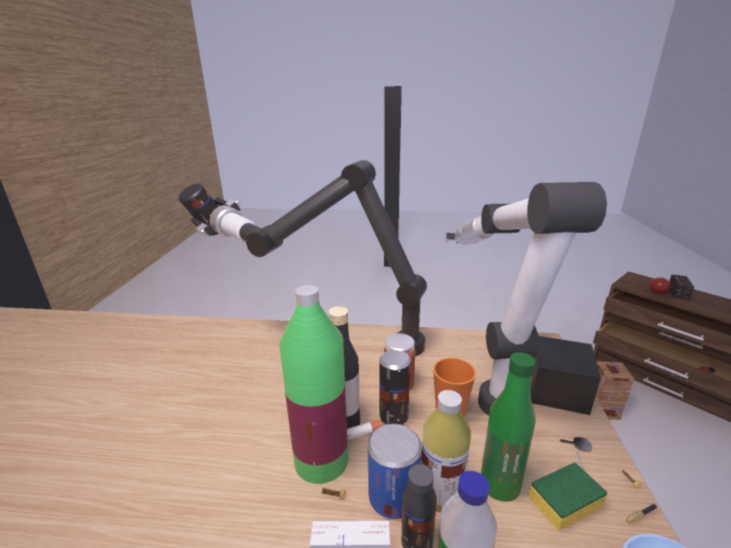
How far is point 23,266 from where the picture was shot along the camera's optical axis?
222.2cm

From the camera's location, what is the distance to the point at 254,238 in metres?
0.805

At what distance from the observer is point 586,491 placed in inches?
22.12

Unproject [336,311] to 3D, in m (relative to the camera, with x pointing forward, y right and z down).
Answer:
(0.631, -0.045, 0.059)

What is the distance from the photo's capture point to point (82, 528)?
559 mm

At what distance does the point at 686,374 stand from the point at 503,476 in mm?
1737

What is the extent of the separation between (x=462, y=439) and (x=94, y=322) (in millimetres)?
997

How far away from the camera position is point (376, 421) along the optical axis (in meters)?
0.705

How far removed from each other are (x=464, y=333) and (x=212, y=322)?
2.113 ft

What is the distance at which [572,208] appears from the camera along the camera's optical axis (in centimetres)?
47.6

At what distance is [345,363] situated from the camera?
64.6cm

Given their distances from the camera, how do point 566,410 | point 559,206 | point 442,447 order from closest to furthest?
point 559,206 → point 442,447 → point 566,410

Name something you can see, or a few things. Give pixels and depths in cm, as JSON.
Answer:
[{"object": "bottle", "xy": [418, 509], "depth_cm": 47.9}, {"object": "can", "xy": [394, 387], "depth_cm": 67.5}, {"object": "cup", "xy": [454, 374], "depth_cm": 73.6}, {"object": "sponge", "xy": [566, 495], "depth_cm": 55.7}]

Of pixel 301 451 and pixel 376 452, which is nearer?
pixel 376 452

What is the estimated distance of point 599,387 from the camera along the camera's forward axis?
1.839 m

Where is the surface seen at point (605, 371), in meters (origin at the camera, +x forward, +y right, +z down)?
(1.810, 1.079, 0.438)

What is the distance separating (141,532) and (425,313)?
2.338m

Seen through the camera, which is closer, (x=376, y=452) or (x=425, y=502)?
(x=425, y=502)
